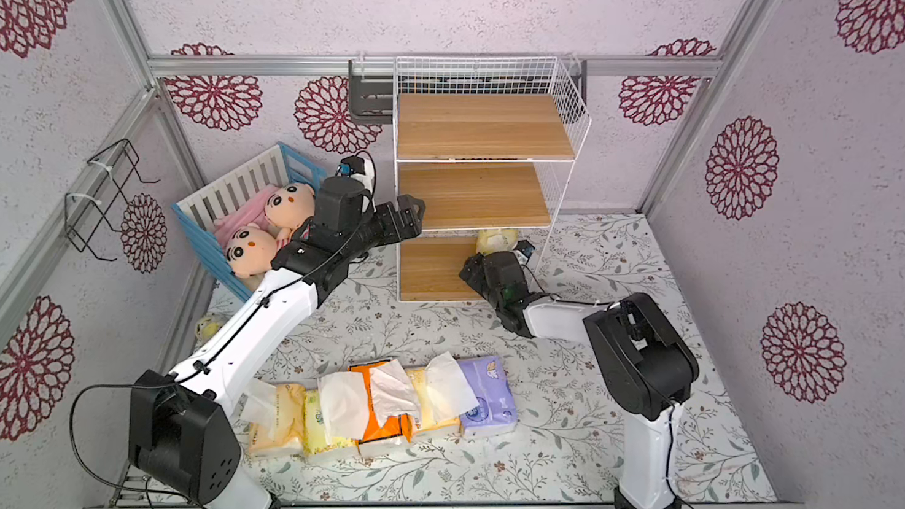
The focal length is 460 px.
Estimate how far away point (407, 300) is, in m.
1.059
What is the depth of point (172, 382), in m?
0.446
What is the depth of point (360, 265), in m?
1.132
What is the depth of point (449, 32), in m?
0.922
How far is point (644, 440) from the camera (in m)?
0.579
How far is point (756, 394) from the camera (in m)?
0.894
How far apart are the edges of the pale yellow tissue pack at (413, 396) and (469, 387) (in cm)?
10.5
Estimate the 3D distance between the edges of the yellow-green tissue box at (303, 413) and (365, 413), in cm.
12.1
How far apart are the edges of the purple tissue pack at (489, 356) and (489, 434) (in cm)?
14.3
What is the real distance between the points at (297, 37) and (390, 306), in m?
0.601
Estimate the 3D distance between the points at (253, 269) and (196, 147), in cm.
37.9
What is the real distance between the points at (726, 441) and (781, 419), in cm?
10.1
